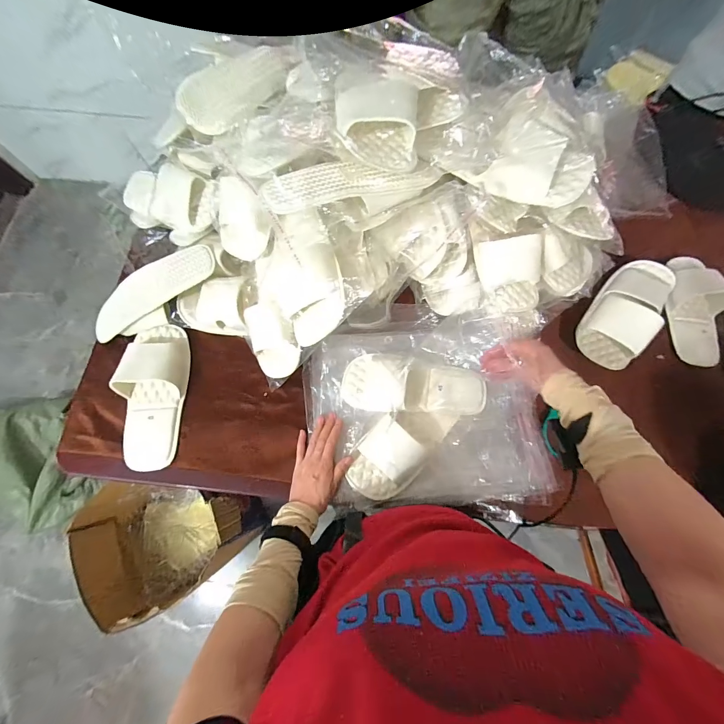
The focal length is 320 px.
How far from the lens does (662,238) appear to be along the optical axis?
28.12 inches

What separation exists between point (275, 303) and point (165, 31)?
64.65 inches

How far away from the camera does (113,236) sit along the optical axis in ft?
2.396

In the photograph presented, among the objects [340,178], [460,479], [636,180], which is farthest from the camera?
[636,180]

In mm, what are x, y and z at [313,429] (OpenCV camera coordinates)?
(-86, 122, 570)

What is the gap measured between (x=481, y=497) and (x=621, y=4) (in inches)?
69.44

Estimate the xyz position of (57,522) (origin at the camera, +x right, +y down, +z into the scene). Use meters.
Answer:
(-1.162, 0.612, 1.212)

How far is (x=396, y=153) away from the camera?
432 mm

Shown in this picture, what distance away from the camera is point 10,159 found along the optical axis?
1607 millimetres

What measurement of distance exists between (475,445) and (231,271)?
1.821 ft

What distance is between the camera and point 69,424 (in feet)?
1.968

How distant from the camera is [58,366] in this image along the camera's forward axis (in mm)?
1394

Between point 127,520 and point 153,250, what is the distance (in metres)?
0.885

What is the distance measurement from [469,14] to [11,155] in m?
2.277

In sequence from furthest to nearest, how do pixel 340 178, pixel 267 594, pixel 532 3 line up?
pixel 532 3, pixel 340 178, pixel 267 594

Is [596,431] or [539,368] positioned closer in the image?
[596,431]

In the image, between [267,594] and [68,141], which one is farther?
[68,141]

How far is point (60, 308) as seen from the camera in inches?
58.59

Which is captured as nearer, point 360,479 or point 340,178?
point 340,178

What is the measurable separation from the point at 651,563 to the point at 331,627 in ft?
1.081

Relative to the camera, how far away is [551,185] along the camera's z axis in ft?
1.507

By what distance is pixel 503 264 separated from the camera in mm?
530

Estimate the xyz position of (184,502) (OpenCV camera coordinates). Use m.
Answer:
(-0.611, 0.483, 1.093)
